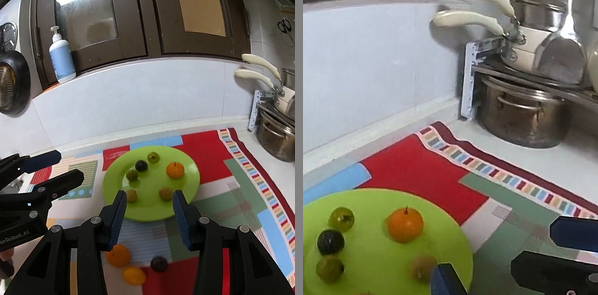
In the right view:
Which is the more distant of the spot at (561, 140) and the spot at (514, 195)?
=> The spot at (561, 140)
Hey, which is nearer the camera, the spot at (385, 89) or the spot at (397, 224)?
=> The spot at (397, 224)
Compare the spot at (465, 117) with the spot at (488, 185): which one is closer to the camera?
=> The spot at (488, 185)
